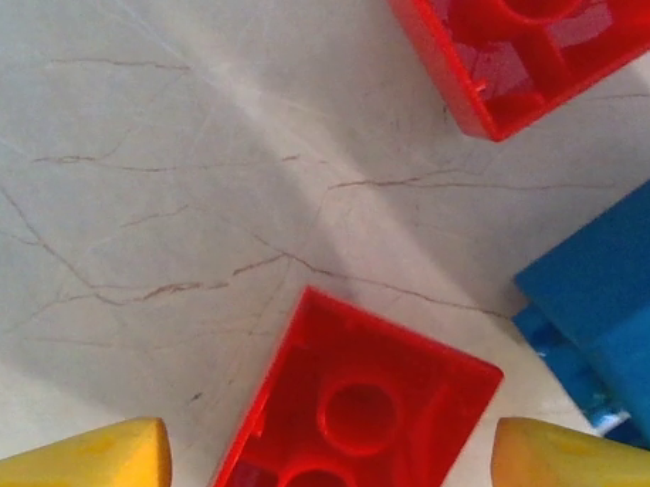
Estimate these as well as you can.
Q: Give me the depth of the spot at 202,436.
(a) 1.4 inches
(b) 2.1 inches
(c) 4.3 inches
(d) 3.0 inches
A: (c) 4.3 inches
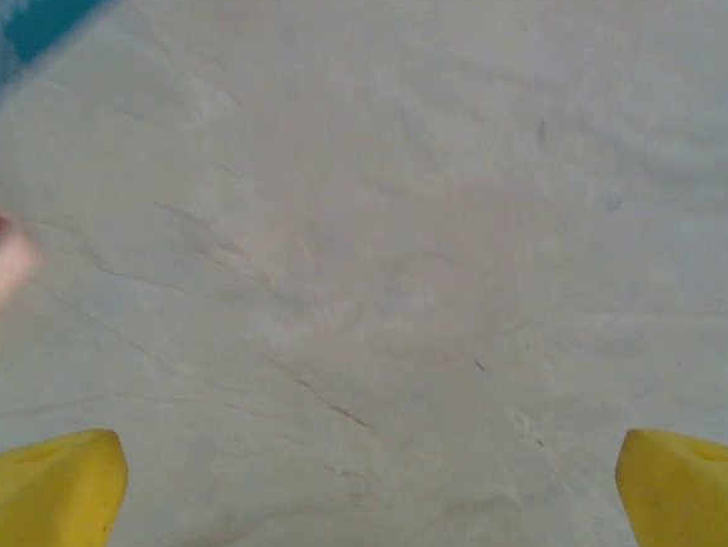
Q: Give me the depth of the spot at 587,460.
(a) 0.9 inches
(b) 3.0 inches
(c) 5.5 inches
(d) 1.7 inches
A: (c) 5.5 inches
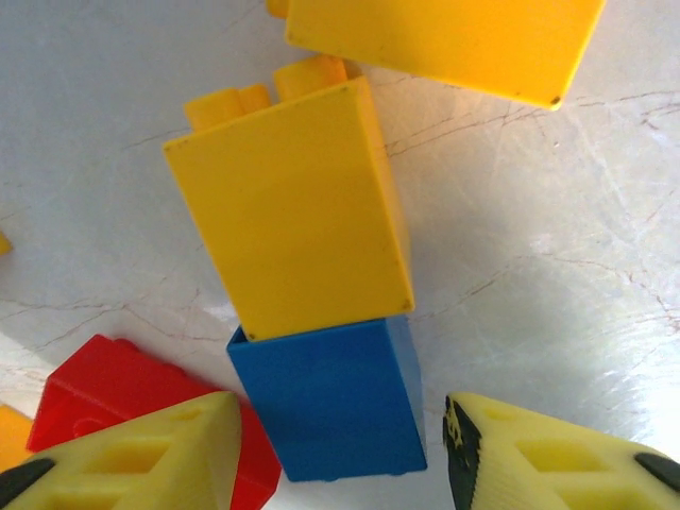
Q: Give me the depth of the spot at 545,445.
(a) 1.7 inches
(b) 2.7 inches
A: (b) 2.7 inches
